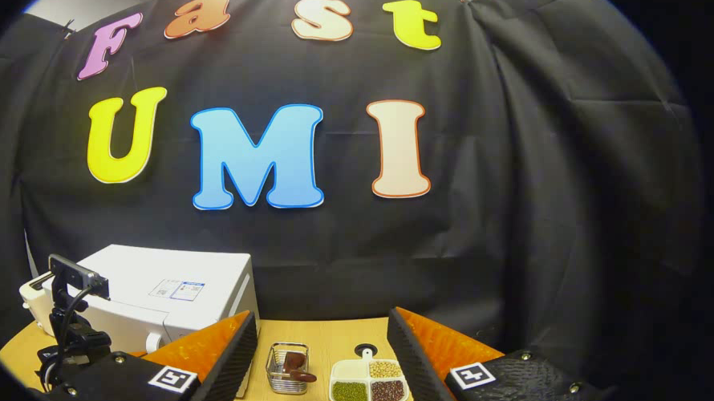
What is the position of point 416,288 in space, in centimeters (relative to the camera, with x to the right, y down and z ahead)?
(18.3, 29.0, 70.5)

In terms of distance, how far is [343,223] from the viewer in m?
0.667

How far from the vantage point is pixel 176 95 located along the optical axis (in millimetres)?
529

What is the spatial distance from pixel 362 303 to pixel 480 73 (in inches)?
35.67

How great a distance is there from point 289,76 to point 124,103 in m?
0.523

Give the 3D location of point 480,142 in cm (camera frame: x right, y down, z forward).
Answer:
(38.4, -20.1, 70.8)

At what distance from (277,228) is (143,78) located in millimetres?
683

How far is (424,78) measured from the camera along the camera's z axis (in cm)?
69.6

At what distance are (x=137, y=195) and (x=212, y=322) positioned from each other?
536 mm

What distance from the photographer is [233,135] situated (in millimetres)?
592

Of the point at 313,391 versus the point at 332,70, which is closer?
the point at 313,391

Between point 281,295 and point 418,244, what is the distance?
415 mm

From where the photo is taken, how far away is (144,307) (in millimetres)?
256

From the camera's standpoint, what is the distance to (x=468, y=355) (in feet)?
0.279

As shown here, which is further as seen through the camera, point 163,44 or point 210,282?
point 163,44

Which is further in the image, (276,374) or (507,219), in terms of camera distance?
(507,219)

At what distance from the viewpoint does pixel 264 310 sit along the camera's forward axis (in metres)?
0.620

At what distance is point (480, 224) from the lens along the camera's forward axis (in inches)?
28.08

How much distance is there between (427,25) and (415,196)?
0.706 metres

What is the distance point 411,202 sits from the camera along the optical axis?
0.702 m

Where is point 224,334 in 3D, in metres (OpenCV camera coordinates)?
(-0.064, 0.077, 0.099)
